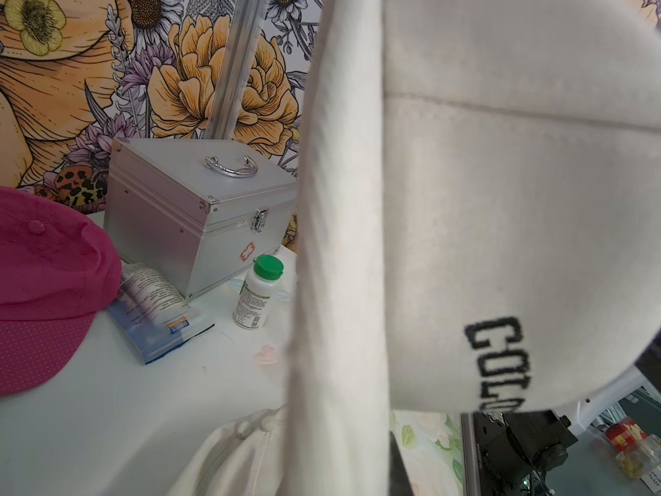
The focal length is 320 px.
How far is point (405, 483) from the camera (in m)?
0.07
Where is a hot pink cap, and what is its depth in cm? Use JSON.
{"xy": [27, 262], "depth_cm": 34.5}
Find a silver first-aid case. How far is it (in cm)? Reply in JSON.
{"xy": [190, 219], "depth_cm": 41.1}
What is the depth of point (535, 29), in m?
0.06
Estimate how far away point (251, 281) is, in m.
0.45
